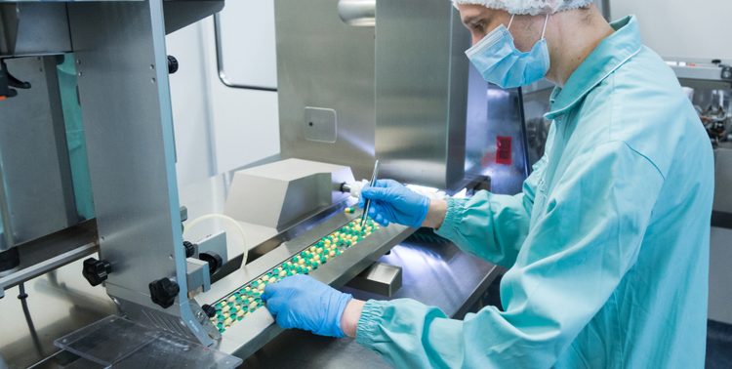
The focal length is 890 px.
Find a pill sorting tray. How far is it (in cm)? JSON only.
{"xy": [291, 258], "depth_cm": 159.4}
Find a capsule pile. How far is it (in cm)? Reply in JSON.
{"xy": [289, 267], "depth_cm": 155.5}
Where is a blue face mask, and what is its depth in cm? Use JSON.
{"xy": [509, 59], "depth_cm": 139.8}
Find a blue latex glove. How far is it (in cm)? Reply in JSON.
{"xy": [306, 305], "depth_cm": 136.6}
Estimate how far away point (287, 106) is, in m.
2.19
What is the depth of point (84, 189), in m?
1.37
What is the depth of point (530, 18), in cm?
135.1
